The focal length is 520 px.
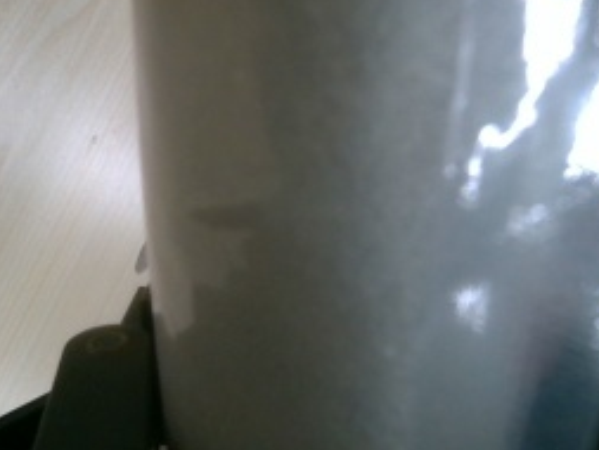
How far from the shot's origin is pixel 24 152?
0.794ft

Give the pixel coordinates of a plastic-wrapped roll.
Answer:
(379, 176)

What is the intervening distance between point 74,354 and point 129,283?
428mm

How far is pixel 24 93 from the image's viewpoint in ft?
0.733

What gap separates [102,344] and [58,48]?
20.6 cm

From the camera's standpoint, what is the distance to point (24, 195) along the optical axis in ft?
0.840

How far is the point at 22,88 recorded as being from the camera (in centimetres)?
22.1

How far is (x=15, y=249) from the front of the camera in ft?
0.885

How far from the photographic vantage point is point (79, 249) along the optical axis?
34.6cm

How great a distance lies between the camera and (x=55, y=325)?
35.9 centimetres

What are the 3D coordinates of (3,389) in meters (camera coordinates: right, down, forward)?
(-0.195, 0.108, 0.325)

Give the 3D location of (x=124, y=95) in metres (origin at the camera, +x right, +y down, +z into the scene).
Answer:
(-0.110, -0.081, 0.314)

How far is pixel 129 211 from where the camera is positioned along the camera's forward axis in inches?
15.89

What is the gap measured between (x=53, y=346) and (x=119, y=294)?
97mm

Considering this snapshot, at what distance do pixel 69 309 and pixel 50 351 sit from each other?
0.117ft
